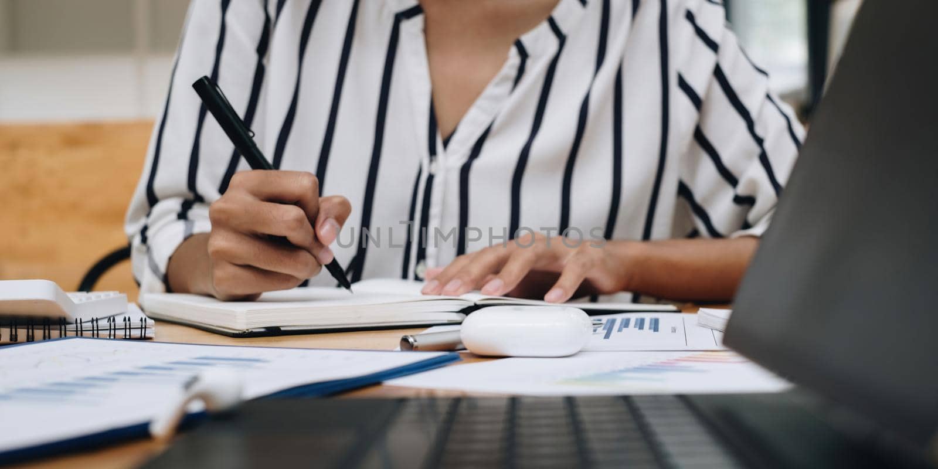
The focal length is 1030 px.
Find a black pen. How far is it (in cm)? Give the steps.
Position in the image: (247, 145)
Opposite edges: (198, 79), (350, 291)
Size in pixels = sqrt((350 - 198)^2 + (291 - 79)^2) = 261 px
Physical size: about 16.2 cm
Depth = focal length * physical size / size in pixels = 1030 * 16.2 / 261 = 63.9 cm
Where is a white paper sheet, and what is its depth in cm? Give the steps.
Position in the image: (604, 376)
Opposite edges: (384, 382), (787, 382)
Size in pixels = 787 - 384 = 403 px
Physical size: about 17.3 cm
Depth = focal length * physical size / size in pixels = 1030 * 17.3 / 403 = 44.2 cm
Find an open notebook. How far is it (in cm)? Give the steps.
Position in the image: (336, 309)
Opposite edges: (148, 312), (670, 305)
Size in pixels = sqrt((670 - 148)^2 + (312 - 305)^2) = 522 px
Physical size: about 29.7 cm
Depth = focal length * physical size / size in pixels = 1030 * 29.7 / 522 = 58.6 cm
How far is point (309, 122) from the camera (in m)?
0.909
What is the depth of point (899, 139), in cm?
35.6
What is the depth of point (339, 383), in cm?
41.0
